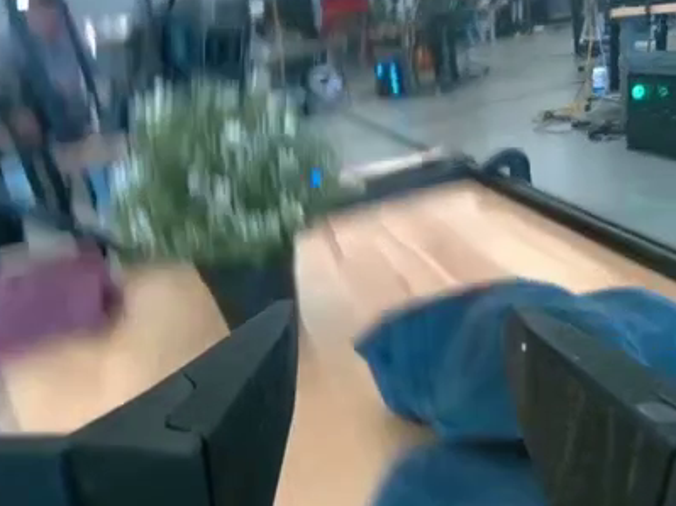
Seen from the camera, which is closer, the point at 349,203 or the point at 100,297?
the point at 100,297

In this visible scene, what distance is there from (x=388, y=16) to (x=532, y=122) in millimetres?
1564

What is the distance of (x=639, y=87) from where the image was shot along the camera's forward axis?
3.238 metres

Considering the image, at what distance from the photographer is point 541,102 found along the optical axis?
445.1 cm

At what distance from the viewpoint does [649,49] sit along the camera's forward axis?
11.703ft

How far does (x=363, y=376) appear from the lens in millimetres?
411

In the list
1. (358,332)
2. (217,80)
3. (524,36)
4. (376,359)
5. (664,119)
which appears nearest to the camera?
(376,359)

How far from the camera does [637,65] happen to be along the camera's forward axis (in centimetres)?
328.6

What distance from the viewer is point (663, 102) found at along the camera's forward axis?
123.56 inches

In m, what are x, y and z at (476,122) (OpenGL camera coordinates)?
(1.084, 1.013, -4.246)

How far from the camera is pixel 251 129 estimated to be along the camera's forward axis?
0.404 m

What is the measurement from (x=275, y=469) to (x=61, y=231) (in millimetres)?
728

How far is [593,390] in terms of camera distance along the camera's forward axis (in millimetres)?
74

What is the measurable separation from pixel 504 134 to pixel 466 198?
3417 millimetres

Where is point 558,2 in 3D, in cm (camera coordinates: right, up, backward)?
(188.7, 214.4, -462.1)

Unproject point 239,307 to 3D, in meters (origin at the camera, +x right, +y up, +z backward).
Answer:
(-0.082, -0.046, -0.467)

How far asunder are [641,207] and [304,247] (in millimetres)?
2552

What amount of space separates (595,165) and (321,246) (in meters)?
3.199

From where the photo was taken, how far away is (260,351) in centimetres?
8.2

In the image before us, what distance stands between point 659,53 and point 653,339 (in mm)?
3928

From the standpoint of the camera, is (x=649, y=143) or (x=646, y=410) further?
(x=649, y=143)

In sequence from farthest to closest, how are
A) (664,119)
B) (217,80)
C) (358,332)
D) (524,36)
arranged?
(524,36) > (664,119) > (217,80) > (358,332)

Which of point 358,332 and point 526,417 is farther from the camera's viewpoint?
point 358,332
